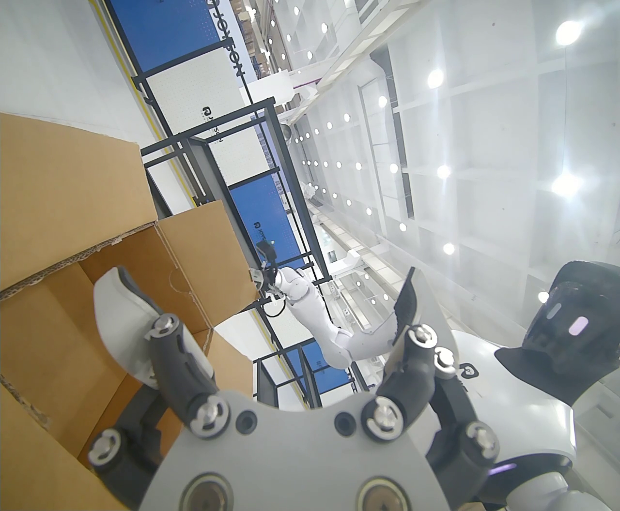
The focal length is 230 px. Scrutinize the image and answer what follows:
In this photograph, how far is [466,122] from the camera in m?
3.825

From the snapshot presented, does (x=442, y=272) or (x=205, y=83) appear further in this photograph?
(x=442, y=272)

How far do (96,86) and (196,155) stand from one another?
5.378 feet

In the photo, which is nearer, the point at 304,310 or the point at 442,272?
the point at 304,310

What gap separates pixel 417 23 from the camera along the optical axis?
376.2cm

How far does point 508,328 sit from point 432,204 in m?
2.971

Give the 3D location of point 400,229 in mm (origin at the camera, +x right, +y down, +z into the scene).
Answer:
(2900, -837, 6415)

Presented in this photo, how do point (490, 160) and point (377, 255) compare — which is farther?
point (377, 255)

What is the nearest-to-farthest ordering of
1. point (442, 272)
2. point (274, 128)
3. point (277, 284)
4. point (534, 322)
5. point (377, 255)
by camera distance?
point (534, 322), point (277, 284), point (274, 128), point (442, 272), point (377, 255)

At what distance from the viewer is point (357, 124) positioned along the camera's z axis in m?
6.102

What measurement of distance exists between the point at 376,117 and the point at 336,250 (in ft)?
13.122

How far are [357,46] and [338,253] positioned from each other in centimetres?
531.8

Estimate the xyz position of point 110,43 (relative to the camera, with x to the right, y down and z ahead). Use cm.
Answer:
(-184.1, -214.3, 205.3)

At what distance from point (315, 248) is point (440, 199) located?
16.473ft

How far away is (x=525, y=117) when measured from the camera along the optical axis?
3.066 metres

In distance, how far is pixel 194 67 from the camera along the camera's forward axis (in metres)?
2.361

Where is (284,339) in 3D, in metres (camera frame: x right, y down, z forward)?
(-0.175, 1.201, 3.459)

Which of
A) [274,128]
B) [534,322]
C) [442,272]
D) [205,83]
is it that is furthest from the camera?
[442,272]

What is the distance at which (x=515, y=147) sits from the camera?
335.1 cm

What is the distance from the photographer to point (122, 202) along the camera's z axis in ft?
0.901

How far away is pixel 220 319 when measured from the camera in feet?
1.558

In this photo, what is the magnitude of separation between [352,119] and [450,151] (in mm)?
2951

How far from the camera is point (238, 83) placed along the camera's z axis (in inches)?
106.57
